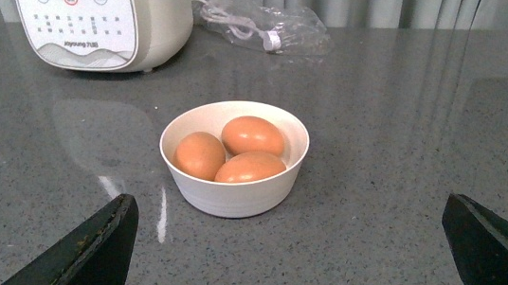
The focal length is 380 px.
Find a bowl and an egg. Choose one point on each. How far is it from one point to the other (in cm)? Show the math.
Bowl: at (244, 200), depth ≈ 26.9 cm
Egg: at (248, 167), depth ≈ 27.5 cm
Difference in the image plane ≈ 2.3 cm
Depth difference = 27.5 − 26.9 = 0.6 cm
Distance = √(difference in the image plane² + depth difference²) = √(2.3² + 0.6²) = 2.4 cm
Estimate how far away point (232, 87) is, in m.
0.491
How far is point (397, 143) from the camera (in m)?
0.376
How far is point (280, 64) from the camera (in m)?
0.558
